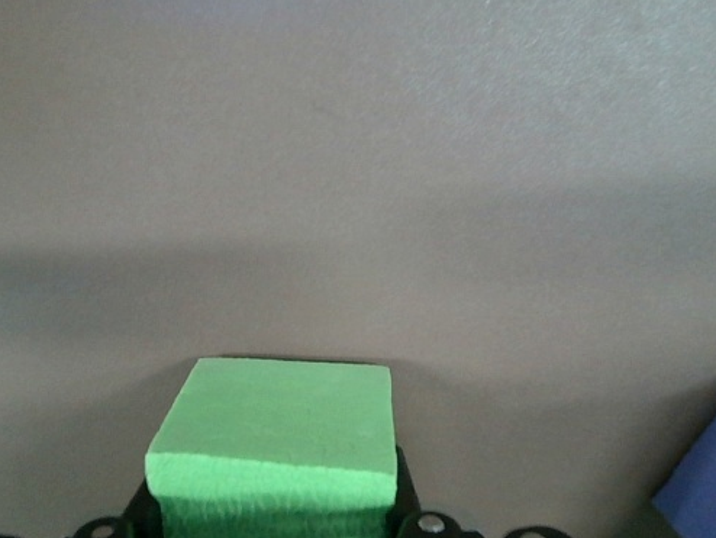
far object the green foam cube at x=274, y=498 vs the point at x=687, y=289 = point at x=687, y=289
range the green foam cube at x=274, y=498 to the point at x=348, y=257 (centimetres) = 7.9
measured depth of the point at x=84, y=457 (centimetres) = 18.9
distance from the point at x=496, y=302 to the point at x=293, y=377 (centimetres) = 6.9
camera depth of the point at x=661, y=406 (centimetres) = 18.8
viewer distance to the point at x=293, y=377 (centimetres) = 16.0
